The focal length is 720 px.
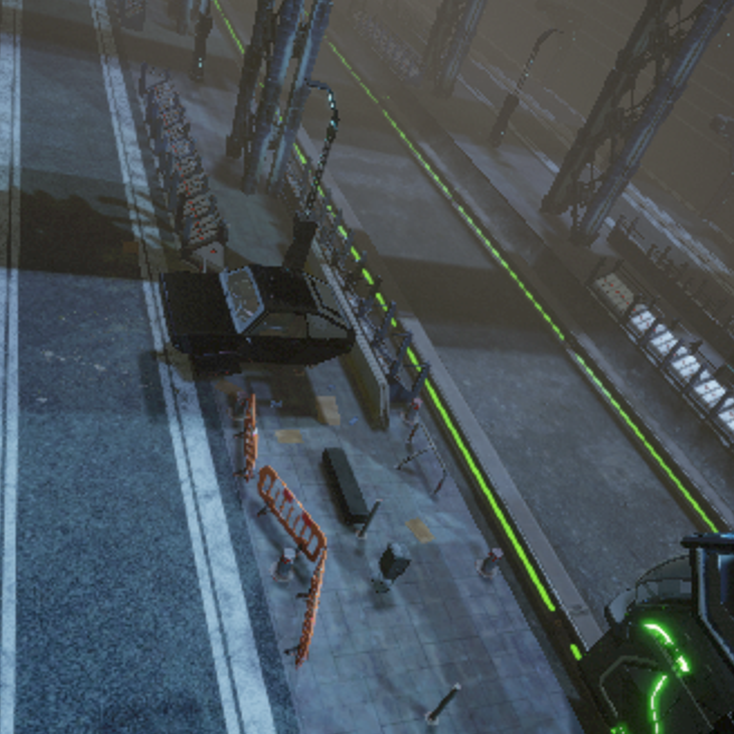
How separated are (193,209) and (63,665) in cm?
1376

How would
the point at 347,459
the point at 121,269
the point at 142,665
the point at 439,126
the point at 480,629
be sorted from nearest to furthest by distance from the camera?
the point at 142,665 → the point at 480,629 → the point at 347,459 → the point at 121,269 → the point at 439,126

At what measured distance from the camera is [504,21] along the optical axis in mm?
57407

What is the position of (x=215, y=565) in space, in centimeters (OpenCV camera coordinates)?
(-265, 349, 1221)

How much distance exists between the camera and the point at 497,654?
499 inches

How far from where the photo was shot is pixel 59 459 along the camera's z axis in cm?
1286

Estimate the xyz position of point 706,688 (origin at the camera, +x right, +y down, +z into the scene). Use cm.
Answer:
(493, 471, 1024)

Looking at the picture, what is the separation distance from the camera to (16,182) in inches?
775

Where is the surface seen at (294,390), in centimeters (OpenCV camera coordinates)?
(-172, 61, 1664)

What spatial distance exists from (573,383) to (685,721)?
13.6 metres

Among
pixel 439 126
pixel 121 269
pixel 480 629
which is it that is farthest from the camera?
pixel 439 126

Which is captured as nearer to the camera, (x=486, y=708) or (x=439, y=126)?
(x=486, y=708)

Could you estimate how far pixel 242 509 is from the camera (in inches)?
527

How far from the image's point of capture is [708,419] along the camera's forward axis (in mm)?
21899

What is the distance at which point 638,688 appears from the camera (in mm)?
11670

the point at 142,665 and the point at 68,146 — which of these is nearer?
the point at 142,665

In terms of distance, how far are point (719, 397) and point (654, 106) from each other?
1107cm

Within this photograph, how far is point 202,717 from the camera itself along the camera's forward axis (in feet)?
33.1

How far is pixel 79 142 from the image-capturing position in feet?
74.4

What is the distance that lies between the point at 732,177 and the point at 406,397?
28893 mm

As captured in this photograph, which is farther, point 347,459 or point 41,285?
point 41,285

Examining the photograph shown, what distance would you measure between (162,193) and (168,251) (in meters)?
3.29

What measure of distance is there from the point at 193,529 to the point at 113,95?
1957 centimetres
